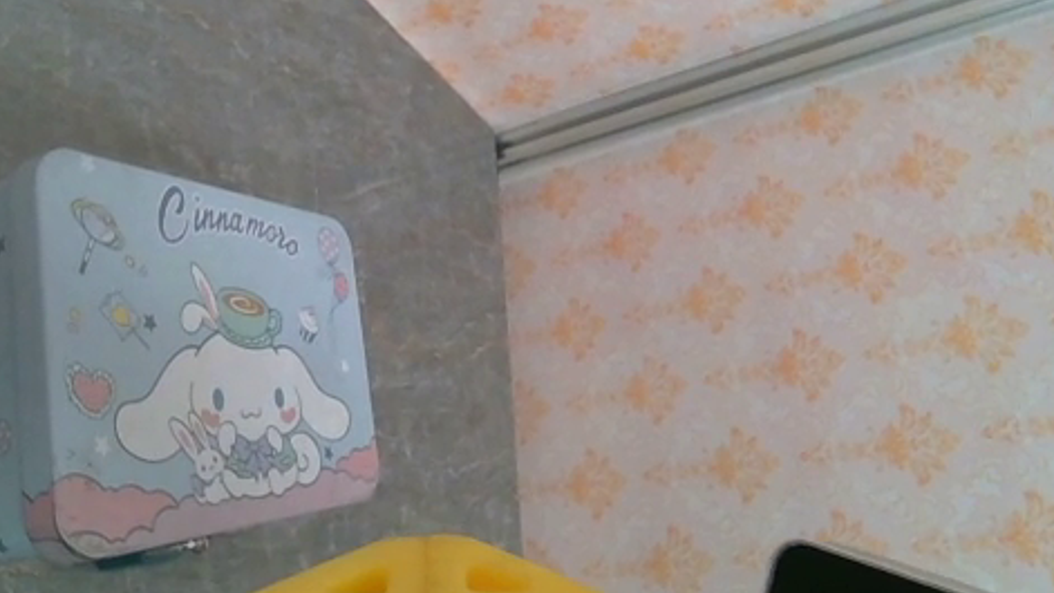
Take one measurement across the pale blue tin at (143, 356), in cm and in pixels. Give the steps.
True size ≈ 12.8 cm
Opposite edges: (141, 170), (146, 550)
Apparent size = √((146 − 141)² + (550 − 170)²) = 380 px
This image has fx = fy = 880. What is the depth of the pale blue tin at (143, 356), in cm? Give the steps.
Depth = focal length × true size / apparent size = 880 × 12.8 / 380 = 29.6 cm
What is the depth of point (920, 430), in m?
0.641
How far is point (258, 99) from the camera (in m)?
0.516
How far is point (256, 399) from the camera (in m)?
0.336
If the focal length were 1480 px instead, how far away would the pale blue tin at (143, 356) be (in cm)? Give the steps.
Depth = focal length × true size / apparent size = 1480 × 12.8 / 380 = 49.9 cm
